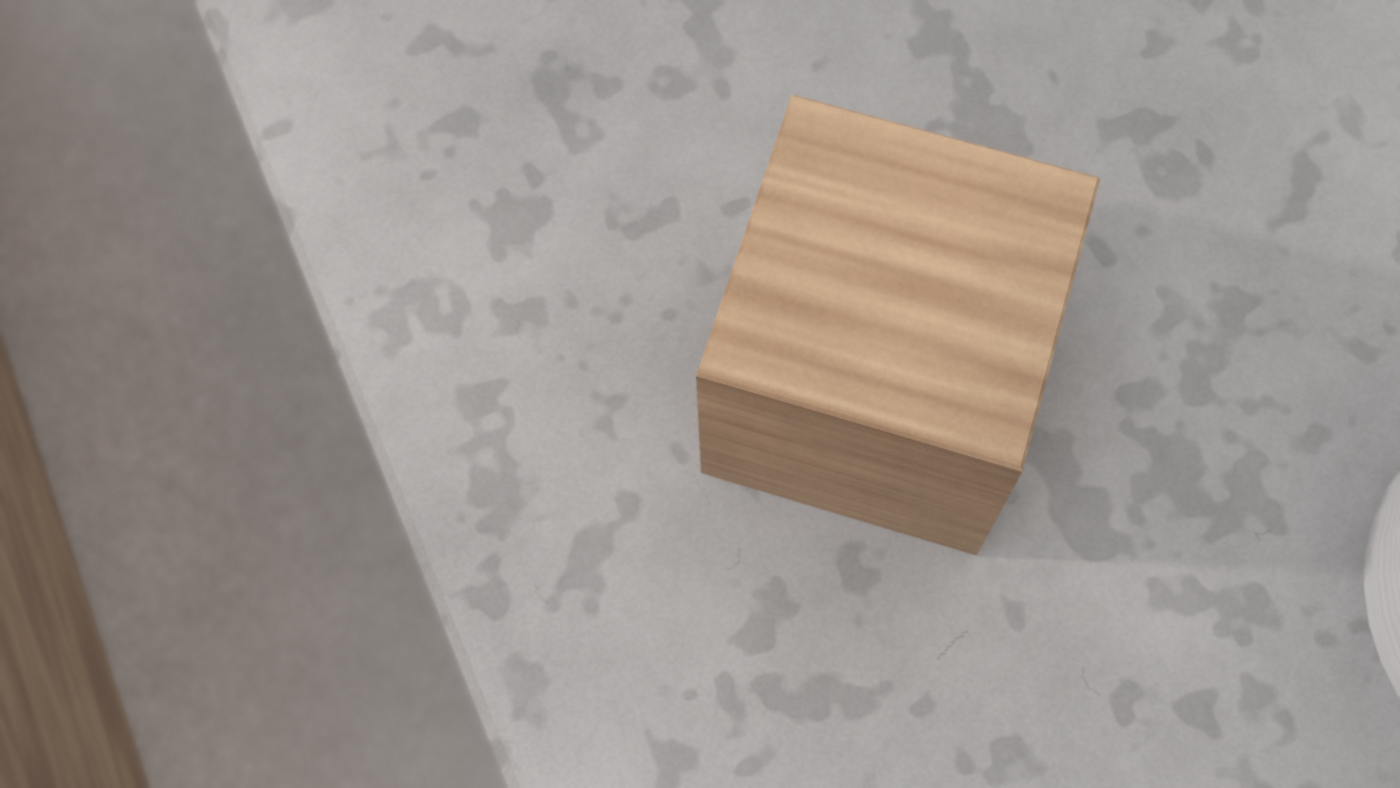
The photo places the cube at pixel <890, 323> at a depth of 0.24 m.
Of point <1028, 462> and point <245, 604>, the one in front from the camera's view is point <1028, 462>.
Measured from the camera, point <976, 357> is 0.24 m away.
In this image, the depth of point <1399, 568> is roughly 0.26 m.
Relative to the camera, point <921, 186> sits at a depth of 0.25 m.
Going straight from the cube at pixel <890, 323> to point <842, 556> covers 0.05 m.
